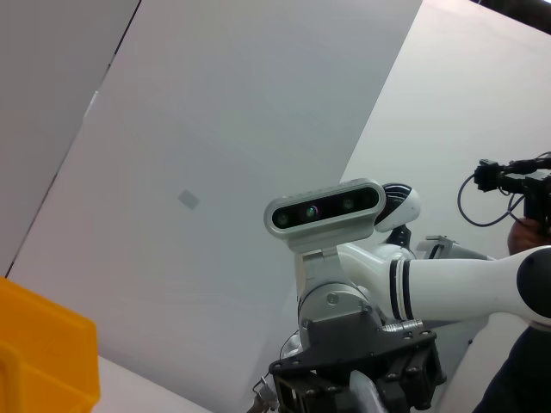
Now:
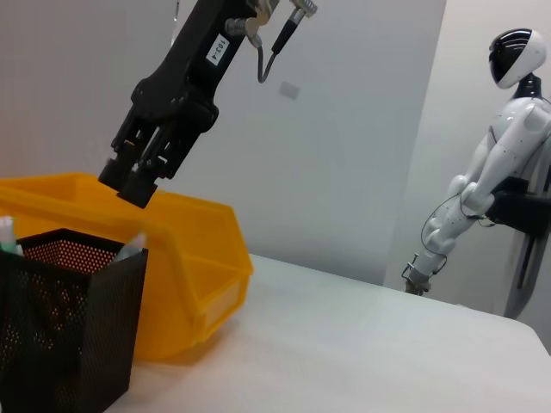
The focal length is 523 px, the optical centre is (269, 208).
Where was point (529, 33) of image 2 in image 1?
[408, 190]
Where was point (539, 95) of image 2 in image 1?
[407, 246]
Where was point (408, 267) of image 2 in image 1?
[261, 381]
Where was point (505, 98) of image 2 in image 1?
[378, 241]
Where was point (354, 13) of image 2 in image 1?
[267, 147]
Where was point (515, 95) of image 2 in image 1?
[386, 241]
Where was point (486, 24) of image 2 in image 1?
[375, 170]
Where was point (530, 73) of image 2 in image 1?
[403, 225]
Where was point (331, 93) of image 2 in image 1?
[229, 213]
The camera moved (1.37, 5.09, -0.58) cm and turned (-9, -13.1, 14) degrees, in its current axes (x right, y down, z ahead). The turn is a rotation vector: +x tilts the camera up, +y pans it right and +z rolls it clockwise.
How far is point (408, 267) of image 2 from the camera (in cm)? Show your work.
Same point in image 1: (261, 381)
Lens distortion: small
With the camera's turn undone = (261, 381) rotated by (9, 13.1, -14) degrees = (412, 280)
Parallax in y = 280 - 267 = 13 px
Pixels from centre = 280 - 208 = 72 px
Depth = (focal length × move down - pixels from centre × move ahead) / parallax = (523 × 5.09 - 72 × (-0.58)) / 13 = (2662.07 - (-41.76)) / 13 = 2703.83 / 13 = 208.0 cm
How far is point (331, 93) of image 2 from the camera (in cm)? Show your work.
Same point in image 1: (229, 213)
Lens distortion: small
With the camera's turn undone = (229, 213) rotated by (9, 13.1, -14) degrees = (341, 125)
Parallax in y = 125 - 93 = 32 px
Pixels from centre = 125 - 208 = -83 px
Depth = (focal length × move down - pixels from centre × move ahead) / parallax = (523 × 5.09 - (-83) × (-0.58)) / 32 = (2662.07 - 48.14) / 32 = 2613.93 / 32 = 81.7 cm
